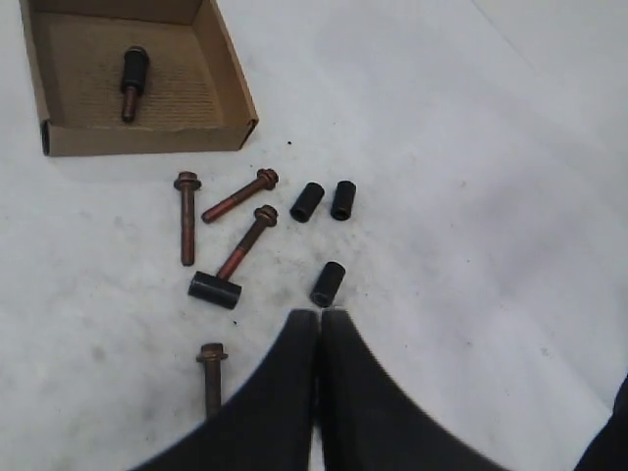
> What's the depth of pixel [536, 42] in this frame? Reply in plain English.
Looks like 70.1 centimeters.
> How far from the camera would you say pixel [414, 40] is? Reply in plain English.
It's roughly 62.5 centimeters from the lens.
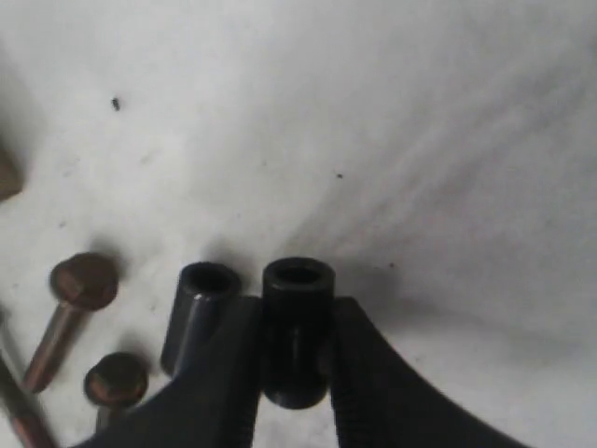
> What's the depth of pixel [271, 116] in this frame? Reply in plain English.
Looks like 12.1 centimeters.
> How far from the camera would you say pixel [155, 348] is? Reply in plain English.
It's roughly 15.9 centimeters from the lens.
